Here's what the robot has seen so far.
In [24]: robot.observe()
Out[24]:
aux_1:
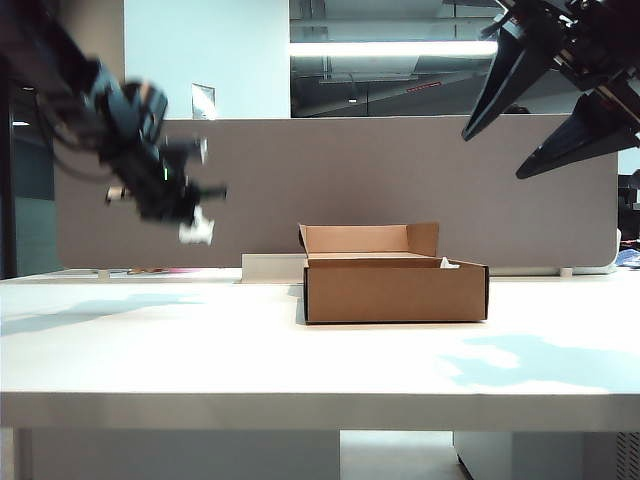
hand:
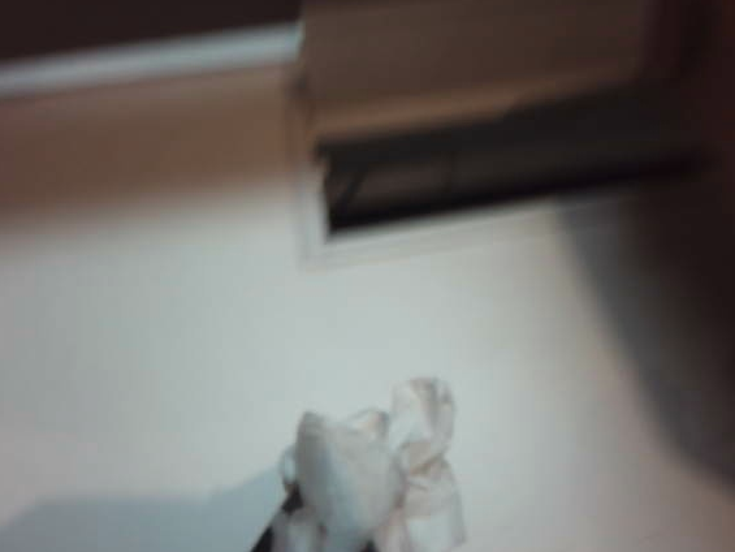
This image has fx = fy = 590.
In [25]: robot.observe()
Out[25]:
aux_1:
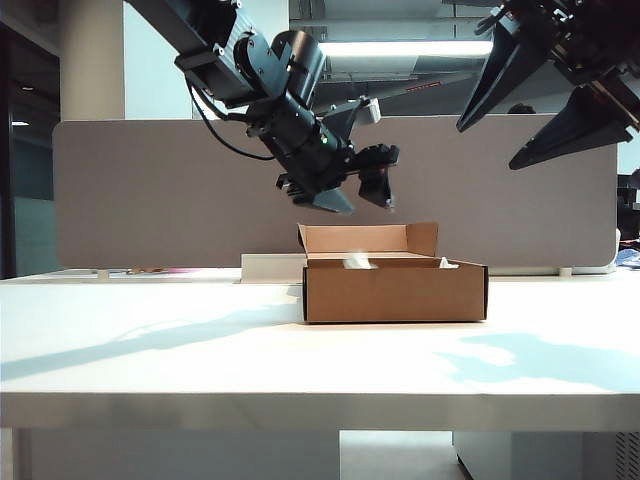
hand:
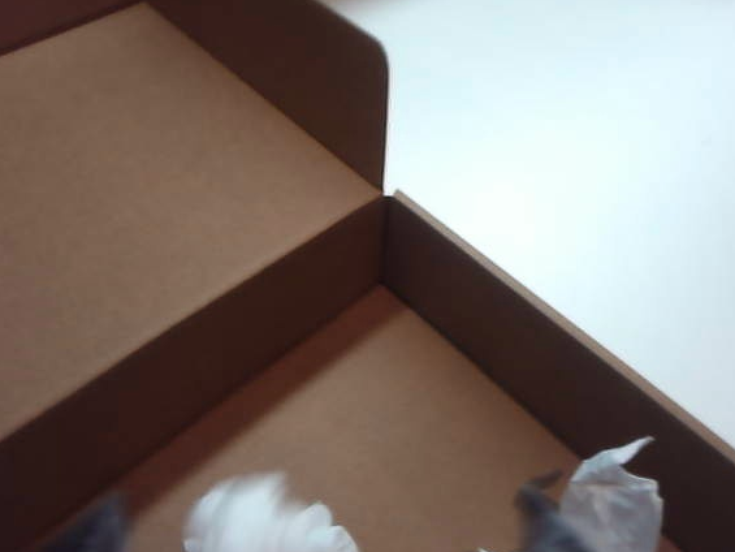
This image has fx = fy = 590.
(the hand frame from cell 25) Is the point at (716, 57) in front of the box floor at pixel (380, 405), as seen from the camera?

no

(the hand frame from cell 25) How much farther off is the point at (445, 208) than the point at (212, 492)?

9.9 cm

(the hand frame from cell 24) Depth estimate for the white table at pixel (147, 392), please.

22.9 cm

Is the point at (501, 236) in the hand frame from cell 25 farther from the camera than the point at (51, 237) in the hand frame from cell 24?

yes

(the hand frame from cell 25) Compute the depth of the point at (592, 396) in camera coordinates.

21.3 cm

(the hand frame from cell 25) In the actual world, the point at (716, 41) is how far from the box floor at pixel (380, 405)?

38.4 cm

